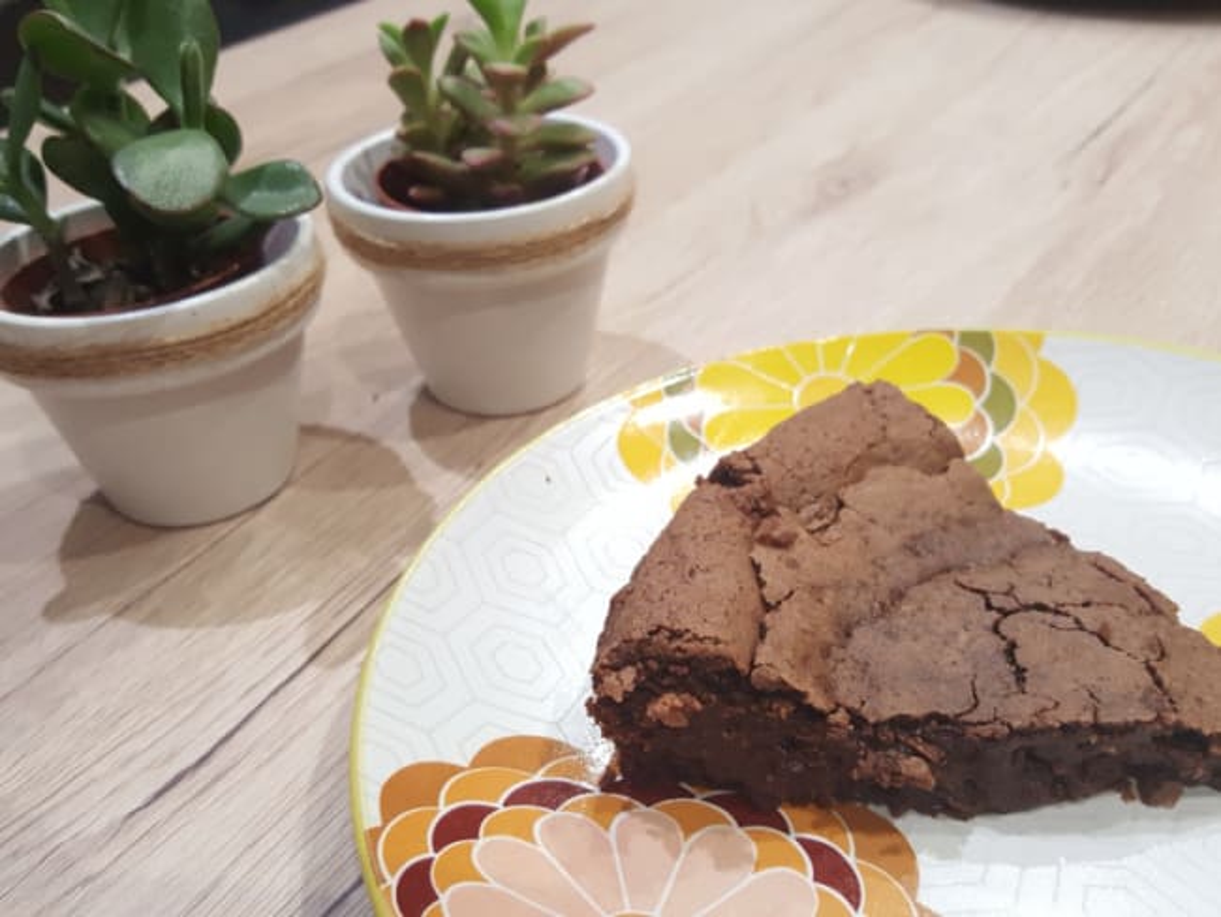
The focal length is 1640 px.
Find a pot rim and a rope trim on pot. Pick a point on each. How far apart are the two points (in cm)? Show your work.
Pot rim: pixel (476, 217), depth ≈ 42.0 cm
Rope trim on pot: pixel (481, 252), depth ≈ 42.4 cm
Offset in the image plane ≈ 0.9 cm
Depth offset = 42.4 − 42.0 = 0.4 cm
Straight-line distance = √(offset in the image plane² + depth offset²) = √(0.9² + 0.4²) = 1.0 cm
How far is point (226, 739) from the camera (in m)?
0.38
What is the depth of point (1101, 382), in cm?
42.3
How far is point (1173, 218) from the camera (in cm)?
52.4
